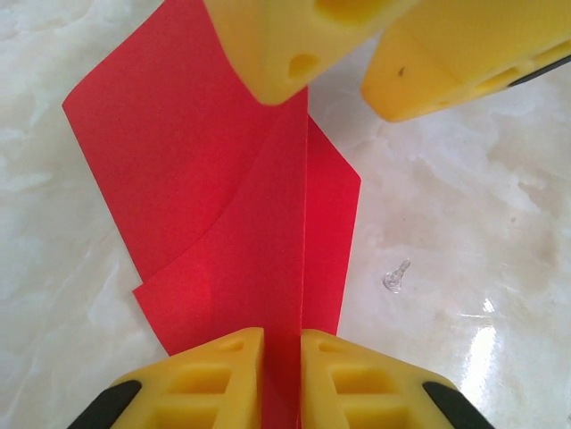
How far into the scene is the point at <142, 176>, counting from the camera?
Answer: Approximately 5.4 inches.
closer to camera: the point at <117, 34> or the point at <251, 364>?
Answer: The point at <251, 364> is closer.
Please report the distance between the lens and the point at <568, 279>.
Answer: It's 5.3 inches away.
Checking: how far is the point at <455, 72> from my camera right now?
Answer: It's roughly 2.9 inches from the lens.
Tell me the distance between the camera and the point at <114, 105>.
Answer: Its depth is about 5.8 inches.
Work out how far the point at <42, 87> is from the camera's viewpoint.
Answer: Around 6.2 inches.
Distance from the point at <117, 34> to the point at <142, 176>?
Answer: approx 3.5 inches
